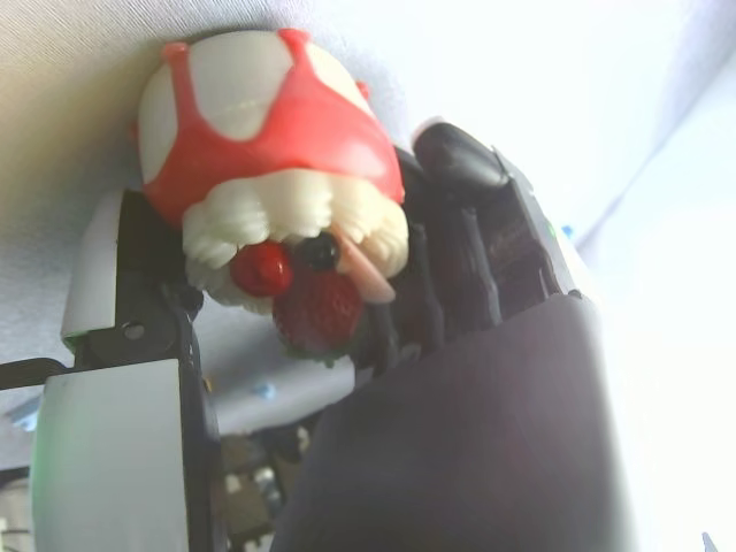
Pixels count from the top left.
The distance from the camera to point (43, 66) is 7.9 centimetres.
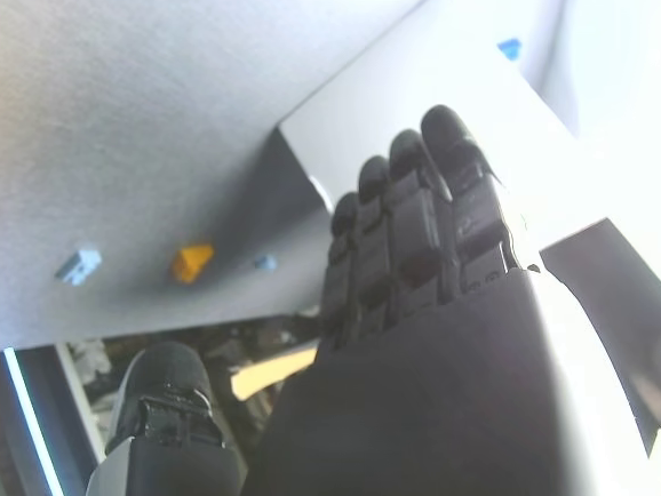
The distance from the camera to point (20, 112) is 18.8 centimetres.
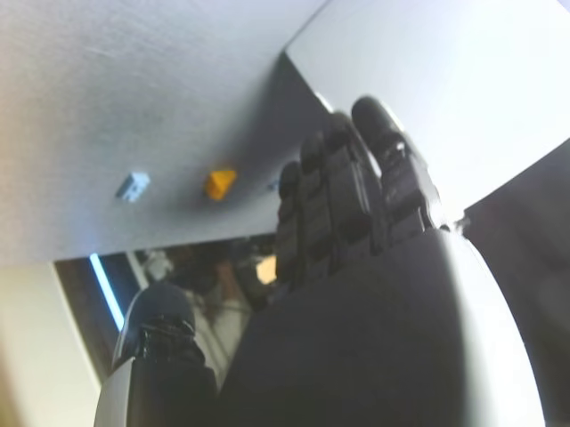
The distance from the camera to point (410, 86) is 19.2 centimetres.
